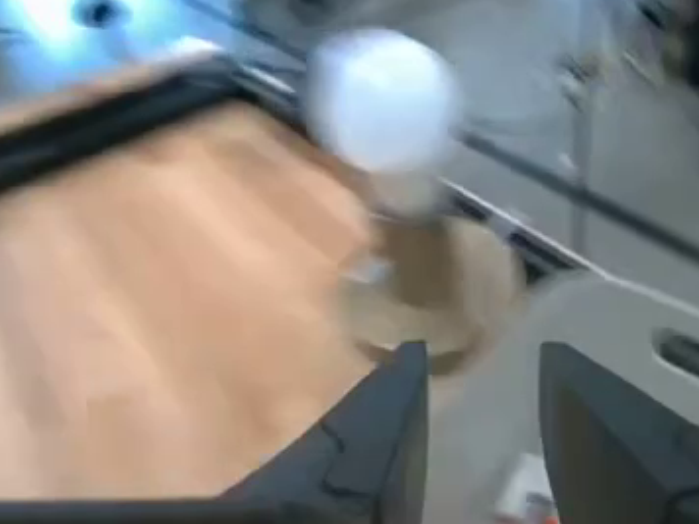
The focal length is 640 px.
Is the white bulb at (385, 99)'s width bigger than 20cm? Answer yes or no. No
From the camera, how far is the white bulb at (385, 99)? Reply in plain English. Its depth is about 24.7cm.
